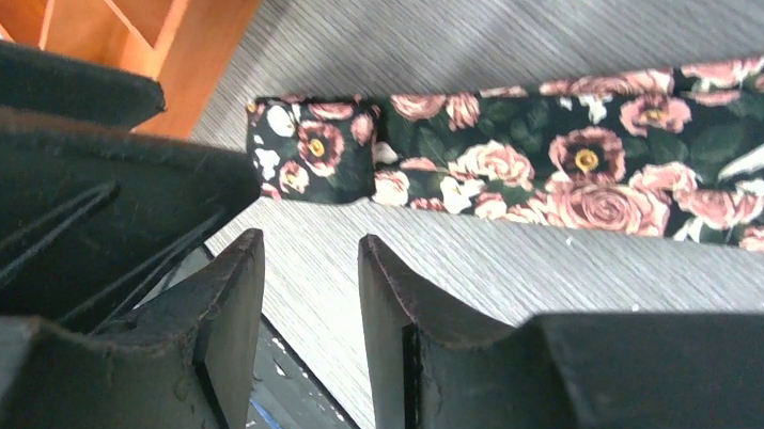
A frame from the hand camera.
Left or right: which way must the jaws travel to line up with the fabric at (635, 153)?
Right.

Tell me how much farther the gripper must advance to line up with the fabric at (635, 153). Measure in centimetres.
2.4 cm.

